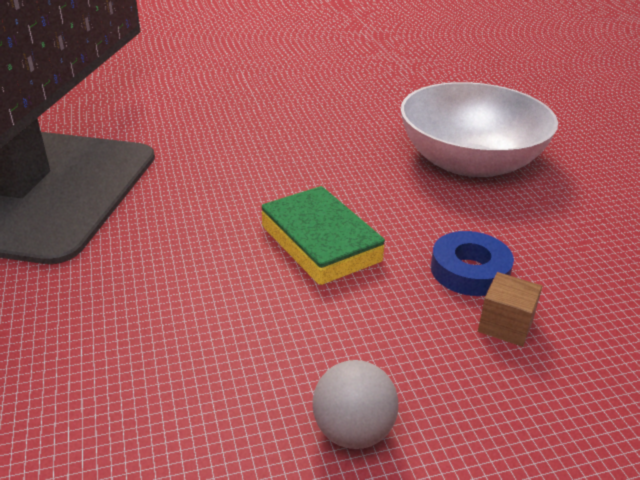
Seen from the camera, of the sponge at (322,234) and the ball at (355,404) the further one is the sponge.
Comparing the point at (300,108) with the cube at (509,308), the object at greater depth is the point at (300,108).
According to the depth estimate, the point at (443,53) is 1.049m from the camera.
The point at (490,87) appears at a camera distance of 0.807m.
